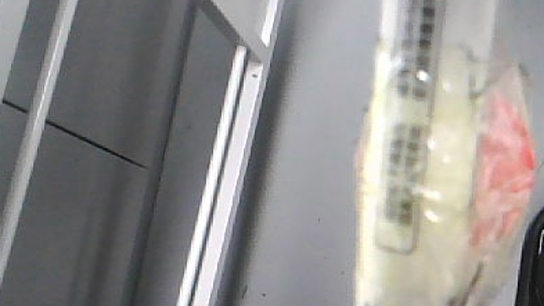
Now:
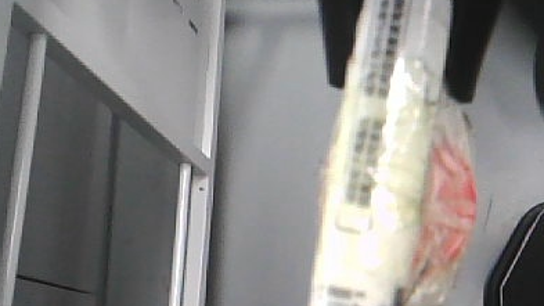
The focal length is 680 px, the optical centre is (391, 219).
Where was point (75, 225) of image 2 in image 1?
[138, 99]
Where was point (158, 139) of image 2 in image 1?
[216, 15]
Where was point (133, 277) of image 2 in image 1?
[188, 162]
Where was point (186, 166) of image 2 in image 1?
[241, 49]
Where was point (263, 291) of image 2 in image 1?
[309, 197]
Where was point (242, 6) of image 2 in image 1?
out of view
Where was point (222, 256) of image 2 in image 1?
[274, 156]
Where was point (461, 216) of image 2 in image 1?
moved
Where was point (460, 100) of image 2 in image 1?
moved
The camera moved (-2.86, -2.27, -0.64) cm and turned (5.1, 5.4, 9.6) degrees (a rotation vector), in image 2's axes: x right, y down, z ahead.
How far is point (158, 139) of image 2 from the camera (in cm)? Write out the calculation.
Same point in image 1: (216, 15)
Lens distortion: small
Without the rotation = (216, 15) rotated by (-5.1, -5.4, -9.6) degrees = (123, 111)
Disparity in x = 123 - 158 = -35 px
Pixels from centre = 123 - 391 = -268 px
Depth = (focal length · move right - pixels from centre · move ahead) / disparity = (680 · (-2.86) - (-268) · (-0.64)) / (-35) = (-1944.8 - 171.52) / (-35) = -2116.32 / (-35) = 60.5 cm
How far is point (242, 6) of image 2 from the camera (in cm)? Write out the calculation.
Same point in image 1: out of view, so can't triangulate
Depth ≈ 119.7 cm
